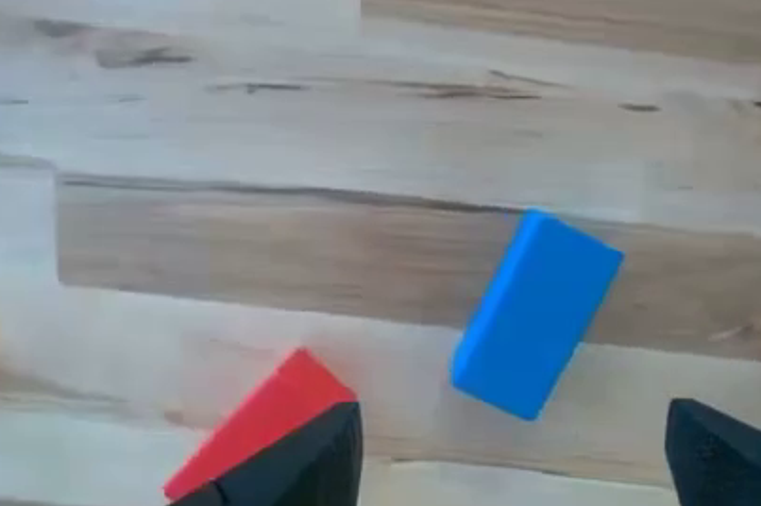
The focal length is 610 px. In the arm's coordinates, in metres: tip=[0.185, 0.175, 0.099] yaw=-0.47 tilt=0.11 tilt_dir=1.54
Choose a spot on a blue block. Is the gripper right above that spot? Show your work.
Blue block: pixel (558, 269)
Going straight down, the gripper lands at: (506, 311)
Offset right in the picture ≈ 0.015 m
Offset up in the picture ≈ 0.013 m
Picture right, in the arm's axes = (cos(yaw), sin(yaw)) = (cos(-0.47), sin(-0.47)) = (0.892, -0.453)
Picture up, in the arm's axes = (-sin(yaw), cos(yaw)) = (0.453, 0.892)
Move = offset right × picture right + offset up × picture up = 0.015 × (0.892, -0.453) + 0.013 × (0.453, 0.892) = (0.019, 0.005) m
Goal = tip + move = (0.185, 0.175) + (0.019, 0.005) = (0.204, 0.180) m
Distance to move = √(0.019² + 0.005²) = 0.01965 m
Lined up (within 0.02 m)? 0.01965 < 0.02, so yes
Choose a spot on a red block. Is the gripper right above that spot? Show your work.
Red block: pixel (303, 387)
Going straight down, the gripper lands at: (506, 311)
Offset right in the picture ≈ -0.071 m
Offset up in the picture ≈ -0.033 m
Picture right, in the arm's axes = (cos(yaw), sin(yaw)) = (cos(-0.47), sin(-0.47)) = (0.892, -0.453)
Picture up, in the arm's axes = (-sin(yaw), cos(yaw)) = (0.453, 0.892)
Move = offset right × picture right + offset up × picture up = -0.071 × (0.892, -0.453) + (-0.033) × (0.453, 0.892) = (-0.078, 0.003) m
Goal = tip + move = (0.185, 0.175) + (-0.078, 0.003) = (0.107, 0.178) m
Distance to move = √((-0.078)² + 0.003²) = 0.078 m
Lined up (within 0.02 m)? 0.078 ≥ 0.02, so no
